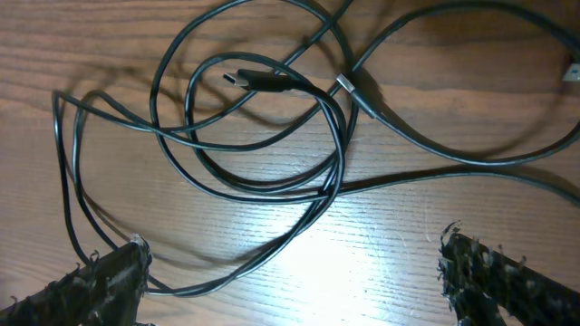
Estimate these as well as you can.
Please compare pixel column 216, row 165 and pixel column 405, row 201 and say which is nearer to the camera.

Pixel column 405, row 201.

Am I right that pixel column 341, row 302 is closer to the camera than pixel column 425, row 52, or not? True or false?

False.

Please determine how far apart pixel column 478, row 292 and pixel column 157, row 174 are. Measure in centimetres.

23.5 cm.

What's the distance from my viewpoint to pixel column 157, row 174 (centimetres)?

24.8 cm.

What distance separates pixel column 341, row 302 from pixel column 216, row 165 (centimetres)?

14.7 cm.

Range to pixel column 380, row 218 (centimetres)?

20.8 cm.

